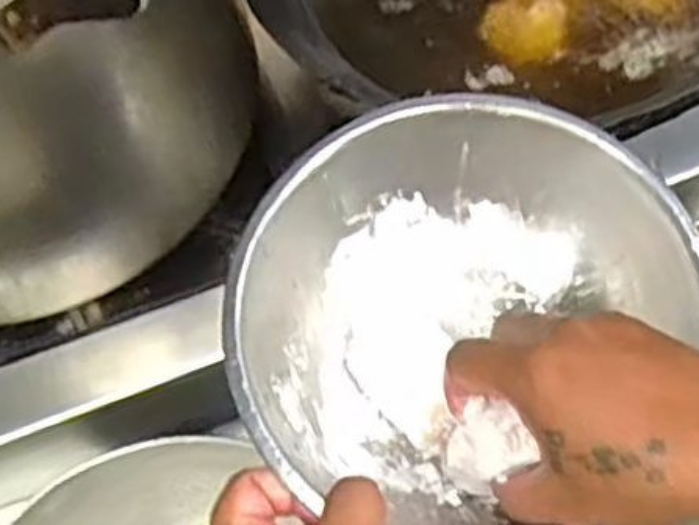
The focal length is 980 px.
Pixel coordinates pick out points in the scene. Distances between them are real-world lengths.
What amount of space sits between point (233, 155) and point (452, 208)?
0.703ft

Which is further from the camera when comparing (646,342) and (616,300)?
(616,300)

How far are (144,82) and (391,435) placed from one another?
0.892 ft

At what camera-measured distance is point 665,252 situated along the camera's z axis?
0.441 metres

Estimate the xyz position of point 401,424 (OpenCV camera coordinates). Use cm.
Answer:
(2.5, 7.8, 46.5)

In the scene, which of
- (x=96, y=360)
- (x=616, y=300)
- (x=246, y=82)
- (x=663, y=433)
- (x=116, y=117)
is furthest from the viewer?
(x=96, y=360)

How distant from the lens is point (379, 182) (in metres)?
0.481

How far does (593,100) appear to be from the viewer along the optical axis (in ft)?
1.998

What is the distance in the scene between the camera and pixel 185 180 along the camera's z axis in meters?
0.642

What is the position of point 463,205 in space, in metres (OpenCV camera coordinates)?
(0.058, -0.029, 0.495)

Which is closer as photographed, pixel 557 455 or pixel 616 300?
pixel 557 455

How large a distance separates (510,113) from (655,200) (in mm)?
78

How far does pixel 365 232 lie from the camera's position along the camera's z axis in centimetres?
48.4

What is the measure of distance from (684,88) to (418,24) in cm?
17.7

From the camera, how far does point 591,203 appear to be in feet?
1.517

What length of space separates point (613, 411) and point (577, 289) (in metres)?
0.140

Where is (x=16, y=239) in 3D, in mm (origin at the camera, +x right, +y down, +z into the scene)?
(-194, -12, 615)

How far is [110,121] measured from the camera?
0.606 m

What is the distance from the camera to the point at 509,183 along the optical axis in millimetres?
481

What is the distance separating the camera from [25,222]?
61.0 cm

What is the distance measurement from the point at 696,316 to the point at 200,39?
358 mm

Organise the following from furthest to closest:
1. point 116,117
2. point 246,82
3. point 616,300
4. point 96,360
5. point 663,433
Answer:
point 96,360
point 246,82
point 116,117
point 616,300
point 663,433
